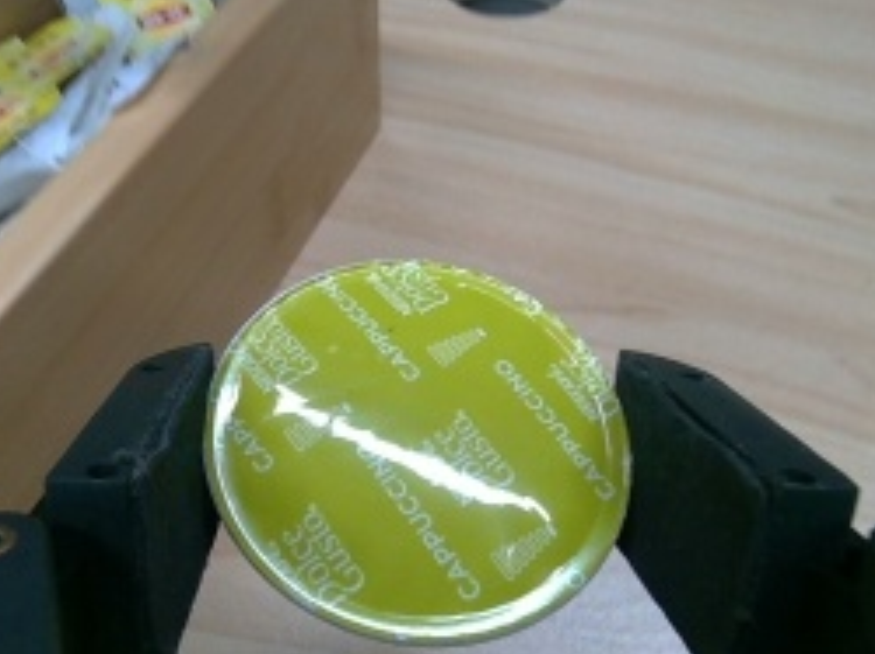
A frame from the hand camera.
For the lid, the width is 4.7 centimetres.
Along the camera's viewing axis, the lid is 8.1 centimetres out.
